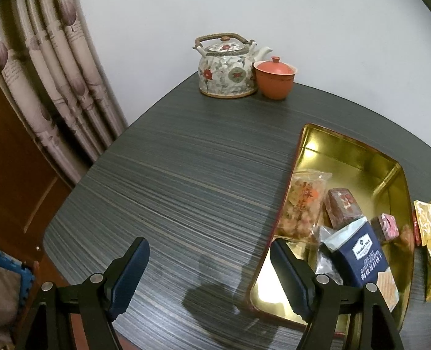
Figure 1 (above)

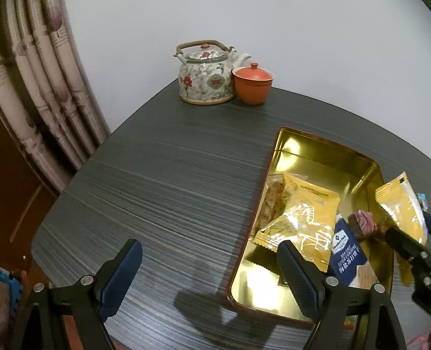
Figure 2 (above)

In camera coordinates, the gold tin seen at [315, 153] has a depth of 10.2 inches.
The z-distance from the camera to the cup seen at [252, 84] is 13.2 inches.
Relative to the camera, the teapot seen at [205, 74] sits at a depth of 13.3 inches.
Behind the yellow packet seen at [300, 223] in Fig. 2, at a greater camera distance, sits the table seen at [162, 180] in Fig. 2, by 4.1 inches.
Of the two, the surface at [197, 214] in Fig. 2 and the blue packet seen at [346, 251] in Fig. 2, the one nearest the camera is the blue packet seen at [346, 251] in Fig. 2.
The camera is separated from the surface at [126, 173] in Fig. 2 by 10.4 inches.
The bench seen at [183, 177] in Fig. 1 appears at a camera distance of 9.7 inches.
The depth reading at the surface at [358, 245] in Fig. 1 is 5.0 inches.
